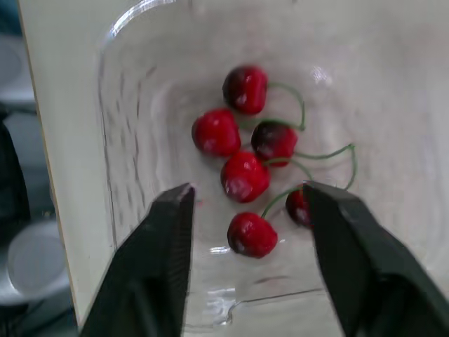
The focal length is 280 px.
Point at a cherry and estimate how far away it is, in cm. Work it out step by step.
Pixel: (251, 235)
Endpoints: (228, 227), (276, 243)
Size in the image = sqrt((276 - 228)^2 + (243 - 227)^2) = 51 px
Physical size ≈ 3.2 cm
Distance = focal length * physical size / size in the image = 280 * 3.2 / 51 = 17.6 cm
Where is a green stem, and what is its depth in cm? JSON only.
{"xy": [273, 84], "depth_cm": 19.4}
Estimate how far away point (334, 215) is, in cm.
7.4
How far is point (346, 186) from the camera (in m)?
0.191
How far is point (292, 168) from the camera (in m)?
0.193
